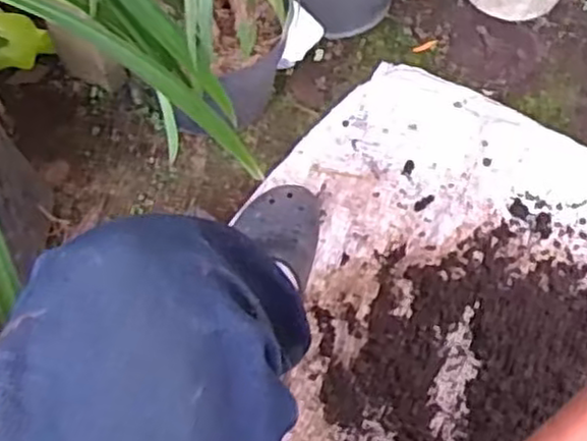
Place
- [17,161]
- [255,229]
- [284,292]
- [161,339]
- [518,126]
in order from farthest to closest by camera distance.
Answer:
1. [518,126]
2. [255,229]
3. [17,161]
4. [284,292]
5. [161,339]

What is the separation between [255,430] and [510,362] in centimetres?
51.7

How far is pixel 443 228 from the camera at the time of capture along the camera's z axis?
931 millimetres

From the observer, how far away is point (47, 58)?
1.02 m

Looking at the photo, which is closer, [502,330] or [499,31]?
[502,330]

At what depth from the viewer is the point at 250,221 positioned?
0.91 metres

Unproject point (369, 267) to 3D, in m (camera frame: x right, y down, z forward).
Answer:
(0.094, 0.056, 0.910)

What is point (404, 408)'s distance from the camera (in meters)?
0.83

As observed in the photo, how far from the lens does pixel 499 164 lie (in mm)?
976

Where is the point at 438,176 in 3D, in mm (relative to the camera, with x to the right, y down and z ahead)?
(193, -59, 972)

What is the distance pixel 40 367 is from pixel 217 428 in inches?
3.54

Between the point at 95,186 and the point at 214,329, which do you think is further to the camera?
the point at 95,186

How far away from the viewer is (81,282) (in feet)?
1.21

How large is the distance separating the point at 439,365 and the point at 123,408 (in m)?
0.56

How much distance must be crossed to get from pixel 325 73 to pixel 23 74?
0.41 m

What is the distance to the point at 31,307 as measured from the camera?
378 mm

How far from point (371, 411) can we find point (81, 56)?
59.4 centimetres

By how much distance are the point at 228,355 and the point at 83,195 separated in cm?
63.2

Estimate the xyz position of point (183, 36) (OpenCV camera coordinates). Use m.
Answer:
(-0.104, -0.175, 0.697)

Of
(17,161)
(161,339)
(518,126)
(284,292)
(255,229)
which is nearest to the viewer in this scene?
(161,339)

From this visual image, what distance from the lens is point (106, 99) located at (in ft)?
3.34

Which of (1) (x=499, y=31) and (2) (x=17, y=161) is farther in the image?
(1) (x=499, y=31)

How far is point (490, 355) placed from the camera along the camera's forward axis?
0.84 metres
